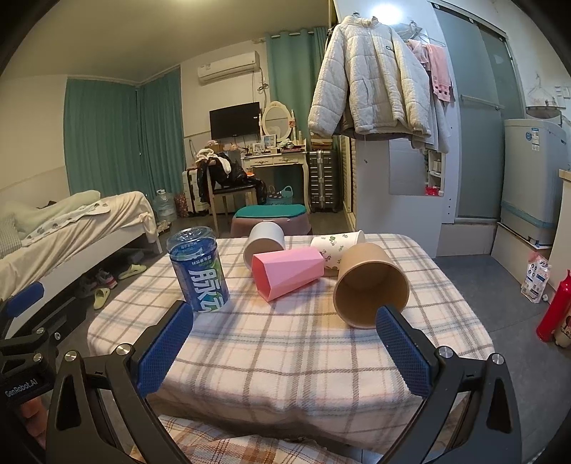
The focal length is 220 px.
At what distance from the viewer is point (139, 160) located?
3039mm

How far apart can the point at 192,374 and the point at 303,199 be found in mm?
2476

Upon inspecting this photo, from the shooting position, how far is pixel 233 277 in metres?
0.373

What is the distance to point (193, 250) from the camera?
0.258 metres

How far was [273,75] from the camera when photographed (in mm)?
2273

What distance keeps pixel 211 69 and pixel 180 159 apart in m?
1.477

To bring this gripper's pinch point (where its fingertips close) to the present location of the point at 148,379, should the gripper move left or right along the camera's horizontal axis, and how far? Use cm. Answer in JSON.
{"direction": "left", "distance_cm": 5.2}

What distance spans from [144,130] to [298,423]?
4274mm

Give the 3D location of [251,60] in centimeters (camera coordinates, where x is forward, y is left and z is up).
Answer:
(214.5, 44.1, 234.6)

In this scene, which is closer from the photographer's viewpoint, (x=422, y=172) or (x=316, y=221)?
(x=316, y=221)

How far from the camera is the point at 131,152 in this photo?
2822 millimetres

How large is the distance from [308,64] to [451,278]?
2.795 meters

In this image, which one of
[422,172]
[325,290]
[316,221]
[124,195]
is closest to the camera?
[325,290]

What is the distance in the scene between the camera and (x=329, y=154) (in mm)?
2213

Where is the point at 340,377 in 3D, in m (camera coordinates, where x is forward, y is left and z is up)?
(0.174, -0.052, -0.131)

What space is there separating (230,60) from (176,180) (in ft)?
6.642

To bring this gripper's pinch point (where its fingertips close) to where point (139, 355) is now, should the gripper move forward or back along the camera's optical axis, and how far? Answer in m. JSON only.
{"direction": "back", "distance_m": 0.070}

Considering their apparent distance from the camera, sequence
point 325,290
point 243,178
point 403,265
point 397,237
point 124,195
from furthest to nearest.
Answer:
1. point 243,178
2. point 124,195
3. point 397,237
4. point 403,265
5. point 325,290

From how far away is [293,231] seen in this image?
0.859 m

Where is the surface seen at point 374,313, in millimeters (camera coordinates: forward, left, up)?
(246, -110, -92)

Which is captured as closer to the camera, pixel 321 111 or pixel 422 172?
pixel 321 111

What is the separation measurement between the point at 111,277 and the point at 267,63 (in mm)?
2987

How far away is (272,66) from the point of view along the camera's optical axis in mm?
2224

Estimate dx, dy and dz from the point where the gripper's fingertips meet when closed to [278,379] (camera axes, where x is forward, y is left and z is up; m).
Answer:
(0.051, 0.008, -0.098)

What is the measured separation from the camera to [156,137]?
2.958 meters

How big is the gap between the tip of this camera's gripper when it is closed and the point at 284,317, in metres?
0.154

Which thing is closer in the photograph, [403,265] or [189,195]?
[403,265]
